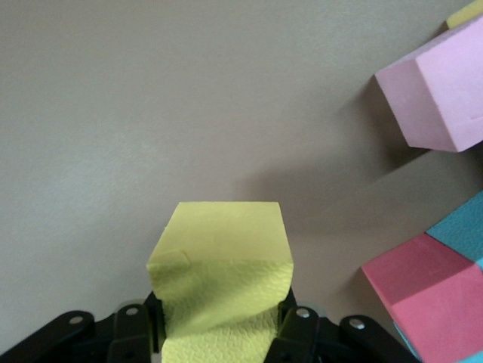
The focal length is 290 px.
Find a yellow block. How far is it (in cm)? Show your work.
Position in the image: (220, 264)
Endpoints: (151, 282), (291, 281)
Apparent size = sqrt((291 - 151)^2 + (282 - 281)^2) = 140 px
Physical size: about 5.7 cm
Distance = focal length * physical size / apparent size = 290 * 5.7 / 140 = 11.8 cm
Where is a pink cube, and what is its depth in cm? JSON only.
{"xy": [432, 87], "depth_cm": 16.6}
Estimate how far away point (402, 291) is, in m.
0.198
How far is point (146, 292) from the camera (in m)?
0.266
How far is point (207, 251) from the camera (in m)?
0.122
